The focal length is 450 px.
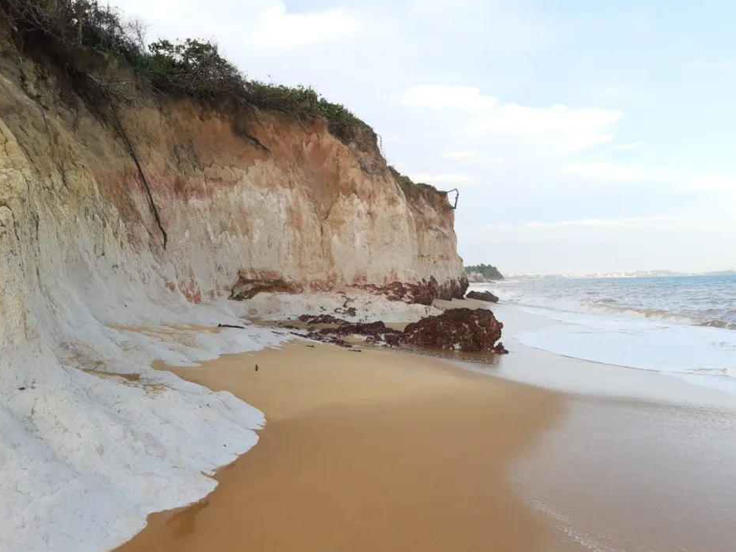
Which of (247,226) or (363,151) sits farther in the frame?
(363,151)

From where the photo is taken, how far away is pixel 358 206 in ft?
50.7

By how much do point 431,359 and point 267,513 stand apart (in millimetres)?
5992

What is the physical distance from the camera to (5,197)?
3154 millimetres

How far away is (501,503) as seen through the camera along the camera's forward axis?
3029 mm

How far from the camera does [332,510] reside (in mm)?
2768

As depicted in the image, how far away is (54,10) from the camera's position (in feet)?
24.0

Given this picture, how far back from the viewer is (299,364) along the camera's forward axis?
644 cm

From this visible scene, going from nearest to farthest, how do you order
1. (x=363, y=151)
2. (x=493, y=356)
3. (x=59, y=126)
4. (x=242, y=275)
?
(x=59, y=126)
(x=493, y=356)
(x=242, y=275)
(x=363, y=151)

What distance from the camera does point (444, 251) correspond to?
26.1m

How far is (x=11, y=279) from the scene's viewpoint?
112 inches

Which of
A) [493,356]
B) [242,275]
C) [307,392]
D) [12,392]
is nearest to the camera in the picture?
[12,392]

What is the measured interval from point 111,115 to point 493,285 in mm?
50859

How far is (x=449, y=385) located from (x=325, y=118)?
38.0 ft

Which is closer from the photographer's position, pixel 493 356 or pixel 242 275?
pixel 493 356

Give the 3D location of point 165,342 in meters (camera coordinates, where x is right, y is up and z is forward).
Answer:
(-2.64, -0.86, 5.89)

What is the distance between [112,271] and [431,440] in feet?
19.8

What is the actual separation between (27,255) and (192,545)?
2514mm

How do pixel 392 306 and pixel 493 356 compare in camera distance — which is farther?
pixel 392 306

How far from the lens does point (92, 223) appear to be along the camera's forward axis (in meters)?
7.07

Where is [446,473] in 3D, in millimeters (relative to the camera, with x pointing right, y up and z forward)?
(588, -1476, 3384)

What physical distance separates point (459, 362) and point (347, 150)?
9.53m

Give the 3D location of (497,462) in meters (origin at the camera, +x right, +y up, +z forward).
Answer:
(1.06, -1.52, 3.71)
